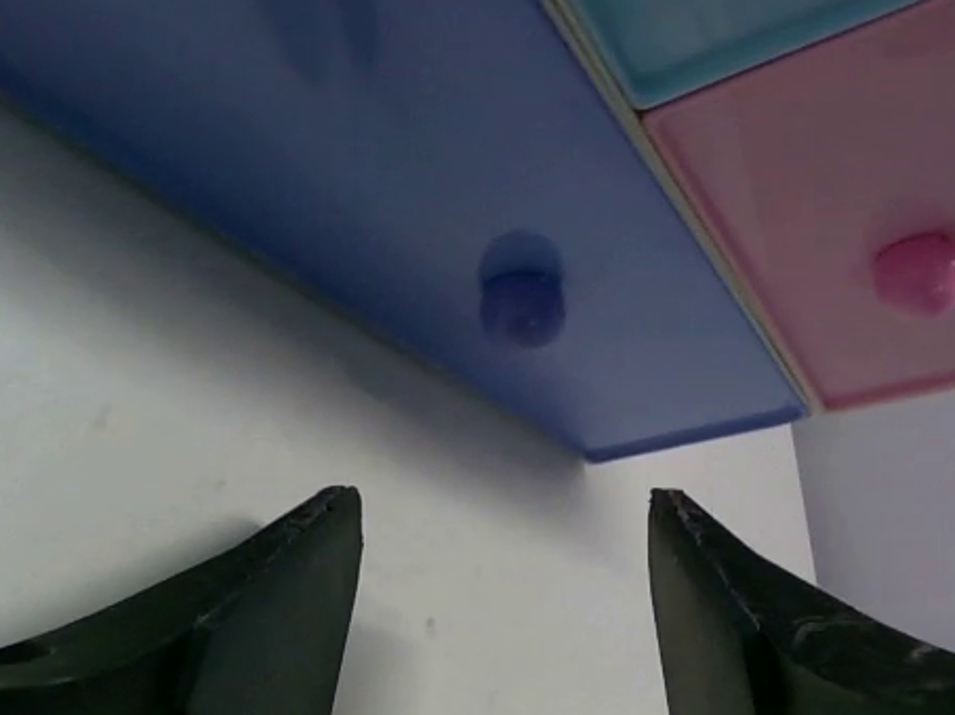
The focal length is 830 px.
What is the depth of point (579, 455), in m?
0.292
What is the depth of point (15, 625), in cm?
11.1
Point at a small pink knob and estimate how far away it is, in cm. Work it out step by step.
Pixel: (920, 276)
Opposite edges: (904, 238), (937, 313)
Size in the image = sqrt((937 - 904)^2 + (313 - 238)^2) = 82 px
Real size ≈ 1.8 cm
Depth = focal length * real size / size in the image = 830 * 1.8 / 82 = 18.2 cm
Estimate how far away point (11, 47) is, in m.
0.120
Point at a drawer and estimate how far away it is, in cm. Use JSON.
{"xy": [916, 188], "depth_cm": 15.9}
